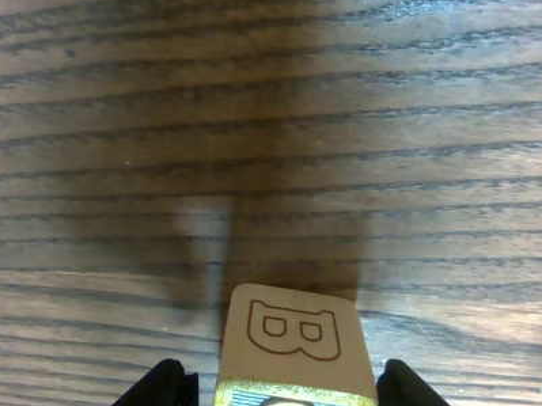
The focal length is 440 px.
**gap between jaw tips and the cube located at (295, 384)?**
about 2.0 cm

